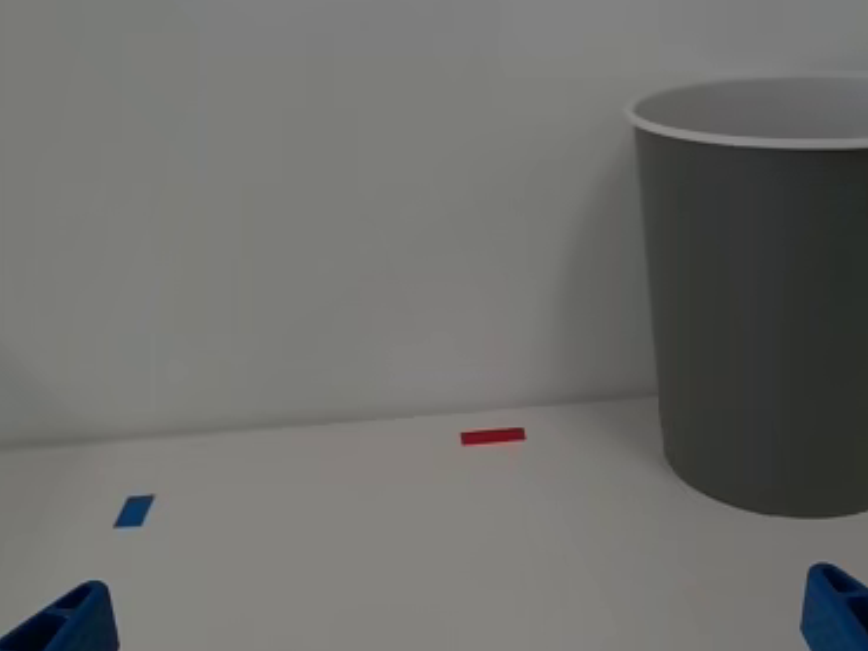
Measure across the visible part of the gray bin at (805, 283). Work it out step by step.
Physical size ≈ 28.3 cm
Edges: (823, 78), (823, 515)
Size in pixels = 515 − 78 = 437 px
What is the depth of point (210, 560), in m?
0.556
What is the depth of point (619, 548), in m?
0.536
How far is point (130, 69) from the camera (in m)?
0.593
